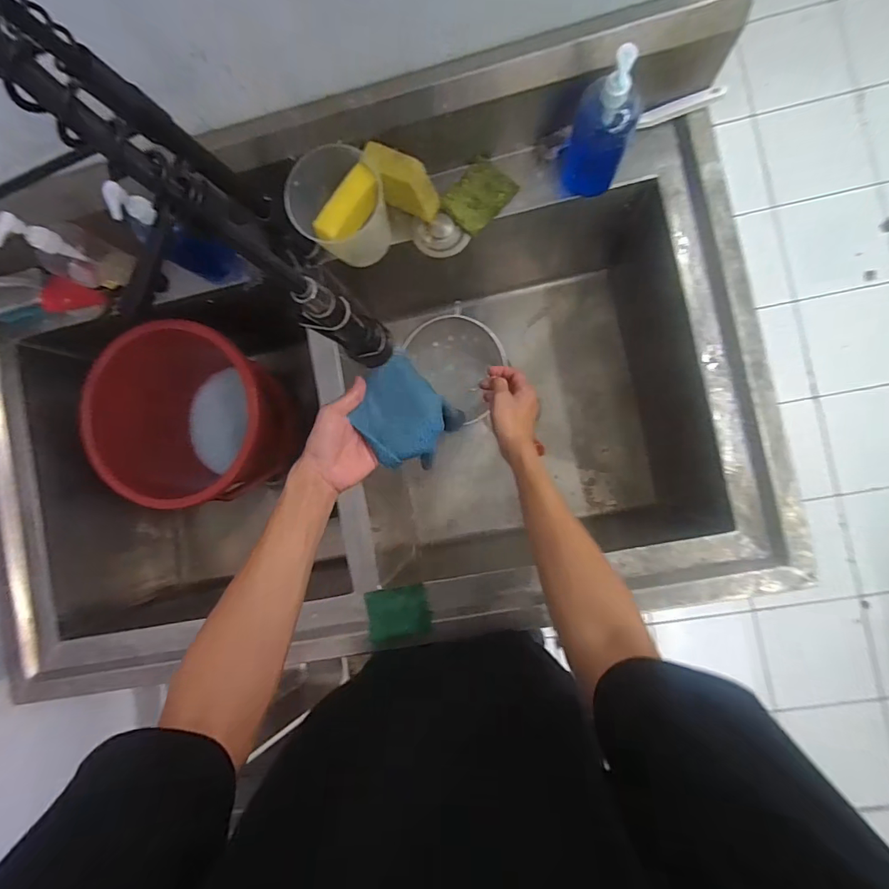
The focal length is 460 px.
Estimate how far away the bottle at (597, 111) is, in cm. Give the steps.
Opposite edges: (635, 44), (569, 197)
Real size ~ 19.7 cm
Size in the image = sqrt((635 - 569)**2 + (197 - 44)**2) = 167 px
Depth = focal length * real size / size in the image = 460 * 19.7 / 167 = 54.3 cm
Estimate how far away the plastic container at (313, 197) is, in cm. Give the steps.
Opposite edges: (344, 143), (344, 263)
Real size ~ 16.0 cm
Size in the image = 263 - 143 = 120 px
Depth = focal length * real size / size in the image = 460 * 16.0 / 120 = 61.3 cm
